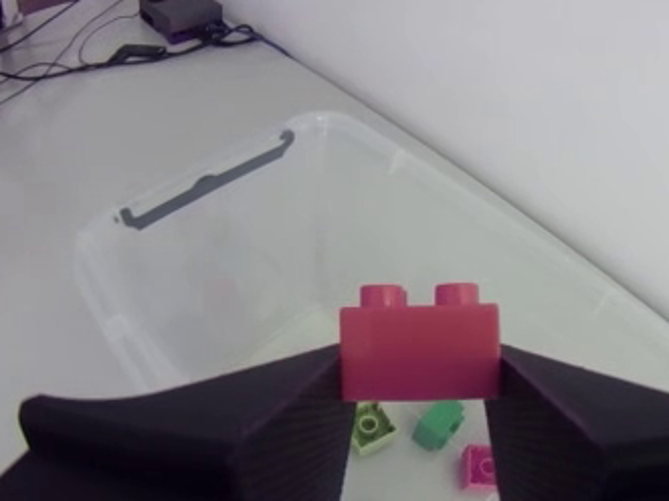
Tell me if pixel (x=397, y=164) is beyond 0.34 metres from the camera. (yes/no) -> No.
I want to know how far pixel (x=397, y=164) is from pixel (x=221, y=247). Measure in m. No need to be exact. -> Approximately 0.12 metres.
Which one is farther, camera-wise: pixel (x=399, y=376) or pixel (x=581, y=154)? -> Pixel (x=581, y=154).
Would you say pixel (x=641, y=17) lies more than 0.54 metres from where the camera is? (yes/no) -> No.
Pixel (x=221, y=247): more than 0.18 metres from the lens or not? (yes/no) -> Yes.
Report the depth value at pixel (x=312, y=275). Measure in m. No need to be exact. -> Approximately 0.38 metres.
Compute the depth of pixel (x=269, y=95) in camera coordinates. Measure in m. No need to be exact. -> Approximately 0.66 metres.
